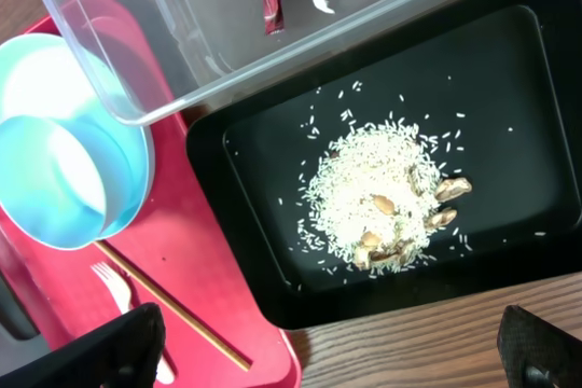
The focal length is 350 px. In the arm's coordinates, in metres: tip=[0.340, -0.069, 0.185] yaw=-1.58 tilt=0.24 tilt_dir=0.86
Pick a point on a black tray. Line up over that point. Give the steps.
Black tray: at (510, 47)
Where the gripper would land: (376, 174)
Error right in the picture ≈ 0.086 m
Error up in the picture ≈ 0.090 m
Picture right, in the arm's axes = (cos(yaw), sin(yaw)) = (cos(-1.58), sin(-1.58)) = (-0.009, -1.000)
Picture up, in the arm's axes = (-sin(yaw), cos(yaw)) = (1.000, -0.009)
Move = error right * picture right + error up * picture up = 0.086 * (-0.009, -1.000) + 0.090 * (1.000, -0.009) = (0.089, -0.087) m
New position = tip + move = (0.340, -0.069) + (0.089, -0.087) = (0.429, -0.156) m
Distance to move = sqrt(0.089^2 + (-0.087)^2) = 0.124 m
Lined up already (within 0.02 m)? 0.124 >= 0.02, so no
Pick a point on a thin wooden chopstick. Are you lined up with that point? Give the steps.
Thin wooden chopstick: at (105, 248)
Where the gripper would land: (376, 174)
Error right in the picture ≈ -0.273 m
Error up in the picture ≈ -0.092 m
Picture right, in the arm's axes = (cos(yaw), sin(yaw)) = (cos(-1.58), sin(-1.58)) = (-0.009, -1.000)
Picture up, in the arm's axes = (-sin(yaw), cos(yaw)) = (1.000, -0.009)
Move = error right * picture right + error up * picture up = -0.273 * (-0.009, -1.000) + (-0.092) * (1.000, -0.009) = (-0.090, 0.274) m
New position = tip + move = (0.340, -0.069) + (-0.090, 0.274) = (0.250, 0.205) m
Distance to move = sqrt((-0.090)^2 + 0.274^2) = 0.288 m
Lined up (within 0.02 m)? 0.288 >= 0.02, so no
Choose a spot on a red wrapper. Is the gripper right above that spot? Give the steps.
Red wrapper: at (273, 28)
Where the gripper would land: (376, 174)
Error right in the picture ≈ -0.079 m
Error up in the picture ≈ 0.106 m
Picture right, in the arm's axes = (cos(yaw), sin(yaw)) = (cos(-1.58), sin(-1.58)) = (-0.009, -1.000)
Picture up, in the arm's axes = (-sin(yaw), cos(yaw)) = (1.000, -0.009)
Move = error right * picture right + error up * picture up = -0.079 * (-0.009, -1.000) + 0.106 * (1.000, -0.009) = (0.107, 0.078) m
New position = tip + move = (0.340, -0.069) + (0.107, 0.078) = (0.447, 0.009) m
Distance to move = sqrt(0.107^2 + 0.078^2) = 0.132 m
Lined up (within 0.02 m)? 0.132 >= 0.02, so no
